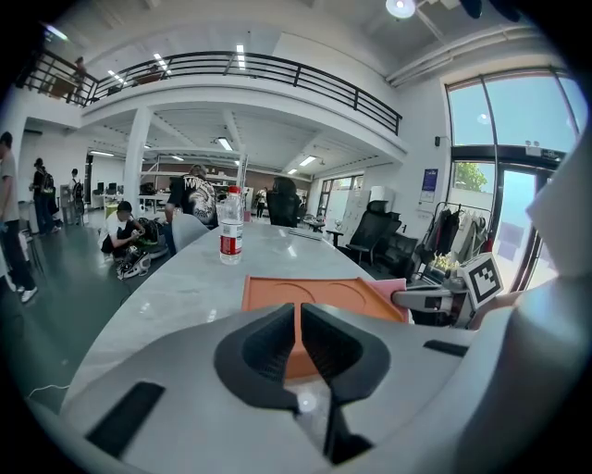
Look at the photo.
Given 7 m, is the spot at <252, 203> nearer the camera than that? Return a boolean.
True
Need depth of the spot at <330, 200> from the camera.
4.89 m.
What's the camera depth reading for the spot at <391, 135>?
2.28 m.
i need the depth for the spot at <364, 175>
3.71 m.
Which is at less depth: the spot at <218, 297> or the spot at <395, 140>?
The spot at <218, 297>.
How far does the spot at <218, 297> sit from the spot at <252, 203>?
4.64 m.
